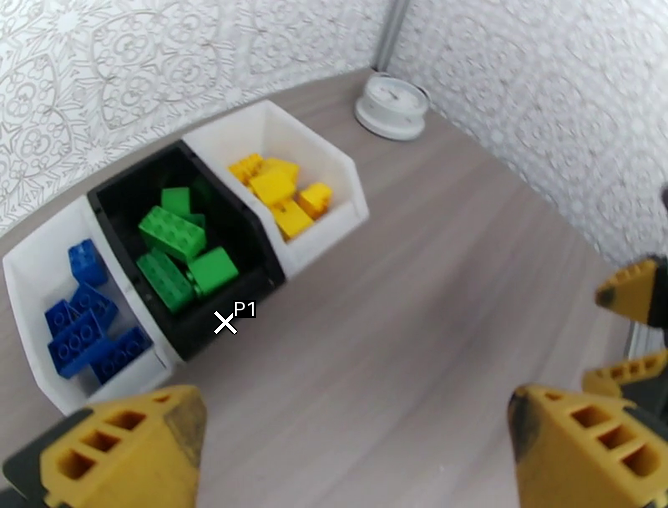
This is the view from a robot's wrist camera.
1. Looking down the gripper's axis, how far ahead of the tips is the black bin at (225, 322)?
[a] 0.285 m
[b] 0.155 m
b
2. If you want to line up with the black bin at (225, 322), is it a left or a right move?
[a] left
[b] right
a
